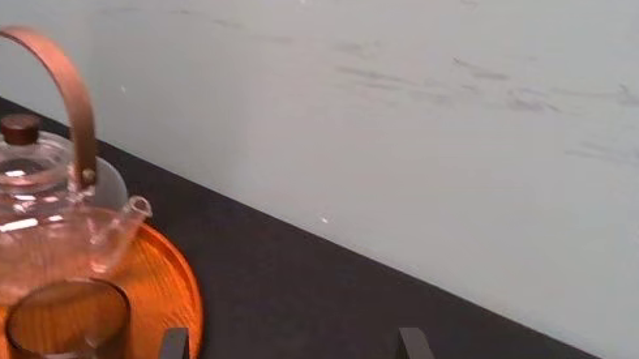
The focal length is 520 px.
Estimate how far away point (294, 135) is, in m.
0.489
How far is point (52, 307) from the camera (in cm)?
30.3
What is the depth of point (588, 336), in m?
0.384
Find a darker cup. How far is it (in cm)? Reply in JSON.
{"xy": [68, 332], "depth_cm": 31.6}
